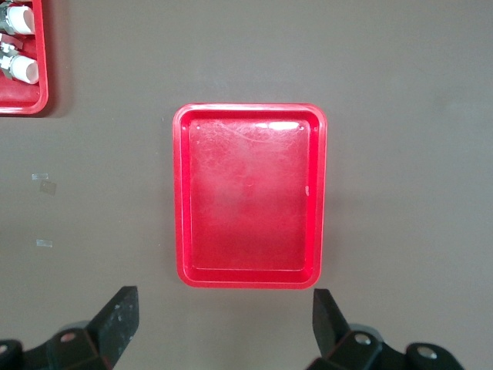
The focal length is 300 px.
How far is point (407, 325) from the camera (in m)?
0.588
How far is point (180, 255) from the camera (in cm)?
54.9
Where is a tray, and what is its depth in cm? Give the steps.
Location: (250, 159)
Edges: (250, 104), (250, 287)
Size in pixels = 287 - 104 = 183 px
Physical size ≈ 33.1 cm
Depth = focal length * physical size / size in pixels = 300 * 33.1 / 183 = 54.3 cm
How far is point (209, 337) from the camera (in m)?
0.604
